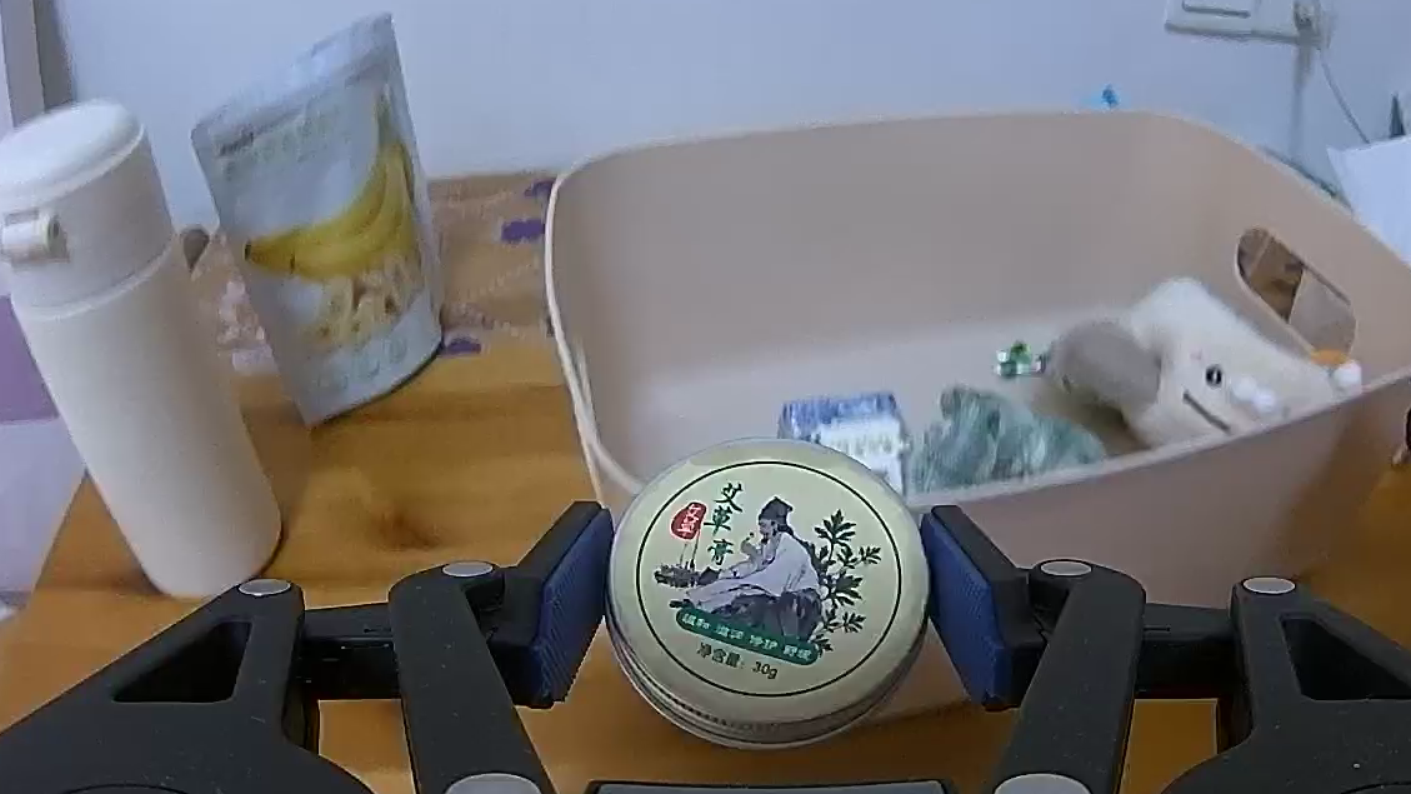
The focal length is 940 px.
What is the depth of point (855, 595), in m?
0.13
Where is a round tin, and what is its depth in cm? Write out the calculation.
Position in the image: (767, 598)
Edge pixels: (609, 593), (927, 593)
Size in pixels = 927 − 609 = 318 px
Real size ≈ 4.6 cm
Distance = focal length × real size ÷ size in pixels = 940 × 4.6 ÷ 318 = 13.6 cm
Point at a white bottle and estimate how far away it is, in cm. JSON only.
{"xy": [73, 203], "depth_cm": 21.1}
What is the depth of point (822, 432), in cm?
35.8
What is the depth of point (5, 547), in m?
0.51
